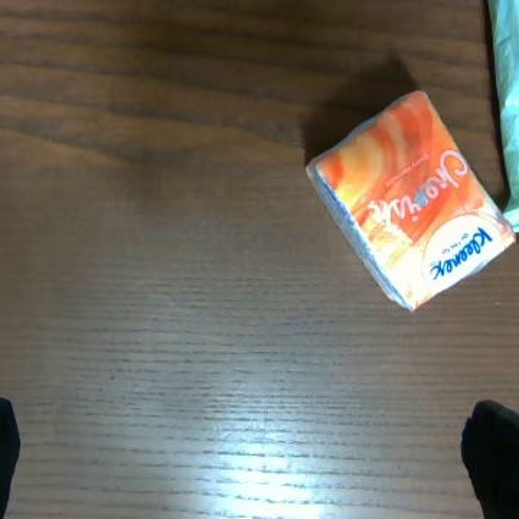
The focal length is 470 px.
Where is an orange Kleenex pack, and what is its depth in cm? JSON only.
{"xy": [427, 229], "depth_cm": 18.2}
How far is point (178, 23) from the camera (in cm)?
19.8
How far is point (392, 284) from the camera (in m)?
0.19
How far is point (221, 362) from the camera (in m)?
0.22
